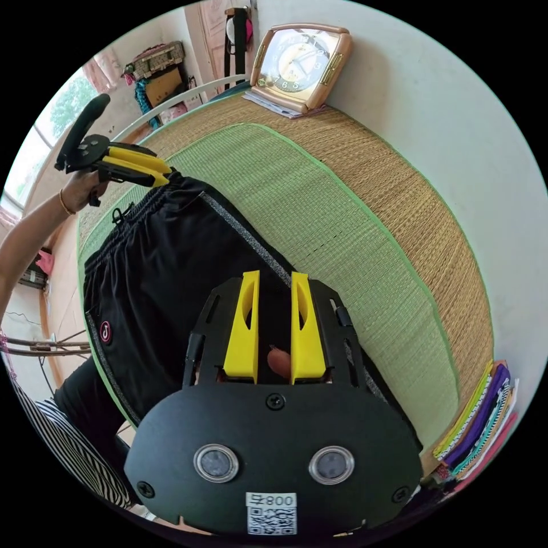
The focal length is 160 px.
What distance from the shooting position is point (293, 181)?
0.258m

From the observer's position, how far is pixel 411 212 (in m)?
0.246

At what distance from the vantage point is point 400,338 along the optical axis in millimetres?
207

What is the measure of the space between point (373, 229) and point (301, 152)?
0.215 metres

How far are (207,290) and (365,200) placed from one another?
0.314 m

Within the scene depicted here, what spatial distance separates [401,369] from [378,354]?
0.220 ft

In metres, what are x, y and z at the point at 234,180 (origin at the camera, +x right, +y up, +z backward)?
(-0.076, 0.188, -0.262)

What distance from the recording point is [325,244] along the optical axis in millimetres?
237

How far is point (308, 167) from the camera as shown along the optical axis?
10.37 inches

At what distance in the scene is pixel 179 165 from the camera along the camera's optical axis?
10.92 inches

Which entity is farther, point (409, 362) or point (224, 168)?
point (224, 168)

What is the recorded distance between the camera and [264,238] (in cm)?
24.1

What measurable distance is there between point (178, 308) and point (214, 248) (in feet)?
0.355

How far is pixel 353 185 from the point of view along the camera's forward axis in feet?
0.841

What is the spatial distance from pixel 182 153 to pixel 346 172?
15.17 inches

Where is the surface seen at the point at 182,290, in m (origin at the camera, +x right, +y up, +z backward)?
(-0.143, -0.017, -0.222)

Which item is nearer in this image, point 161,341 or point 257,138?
point 161,341

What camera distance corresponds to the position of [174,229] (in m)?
0.235

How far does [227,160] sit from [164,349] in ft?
1.221

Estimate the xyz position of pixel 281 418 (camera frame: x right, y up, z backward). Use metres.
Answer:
(0.002, -0.044, -0.040)
